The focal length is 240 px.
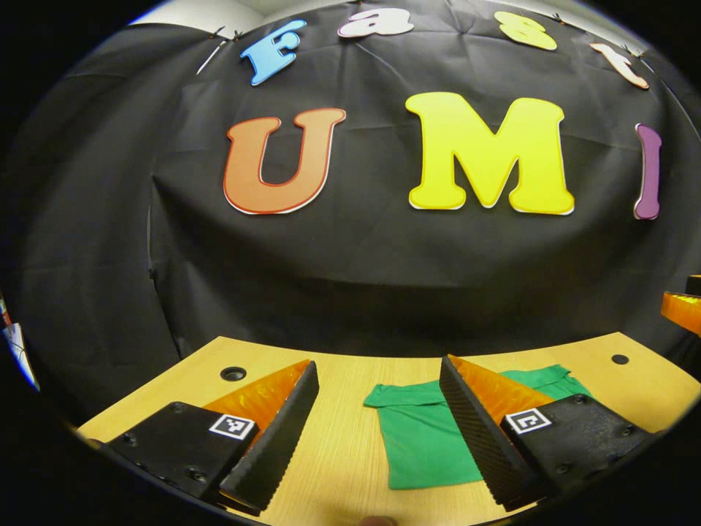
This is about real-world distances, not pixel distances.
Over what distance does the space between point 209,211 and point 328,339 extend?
17.00 inches

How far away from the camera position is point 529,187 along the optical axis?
0.335 meters

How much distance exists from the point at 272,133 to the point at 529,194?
0.568 m

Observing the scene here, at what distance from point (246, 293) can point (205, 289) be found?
0.445 ft

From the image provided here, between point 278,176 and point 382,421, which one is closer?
point 382,421

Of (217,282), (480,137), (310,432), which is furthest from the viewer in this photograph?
(217,282)

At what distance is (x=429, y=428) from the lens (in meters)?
0.238

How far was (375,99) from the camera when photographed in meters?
0.383

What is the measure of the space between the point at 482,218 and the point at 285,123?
482 millimetres

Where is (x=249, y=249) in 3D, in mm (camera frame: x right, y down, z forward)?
(-224, -34, 482)

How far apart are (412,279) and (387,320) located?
11.1cm

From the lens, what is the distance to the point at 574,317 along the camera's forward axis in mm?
373

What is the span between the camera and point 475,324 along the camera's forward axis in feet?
1.403

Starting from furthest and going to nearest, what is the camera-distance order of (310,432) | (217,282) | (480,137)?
1. (217,282)
2. (480,137)
3. (310,432)

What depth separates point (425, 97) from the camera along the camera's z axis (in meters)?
0.351

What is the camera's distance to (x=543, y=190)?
324mm

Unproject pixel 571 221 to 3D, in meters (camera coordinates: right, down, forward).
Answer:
(0.460, -0.106, 0.321)

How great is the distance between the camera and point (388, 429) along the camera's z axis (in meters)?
0.252

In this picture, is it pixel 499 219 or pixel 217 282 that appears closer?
pixel 499 219

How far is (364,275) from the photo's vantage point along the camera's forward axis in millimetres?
447

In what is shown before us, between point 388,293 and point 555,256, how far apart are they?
1.236ft

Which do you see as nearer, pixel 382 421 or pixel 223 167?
pixel 382 421

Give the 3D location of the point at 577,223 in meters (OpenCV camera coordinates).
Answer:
(0.475, -0.102, 0.314)
